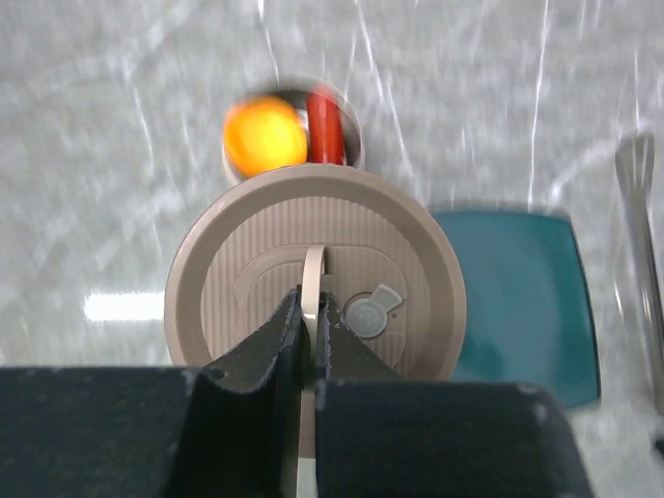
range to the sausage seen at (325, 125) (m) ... 0.325
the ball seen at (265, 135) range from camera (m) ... 0.313
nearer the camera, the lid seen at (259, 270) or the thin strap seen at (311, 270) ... thin strap
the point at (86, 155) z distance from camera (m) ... 0.348
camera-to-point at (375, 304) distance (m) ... 0.156
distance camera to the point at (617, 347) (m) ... 0.375
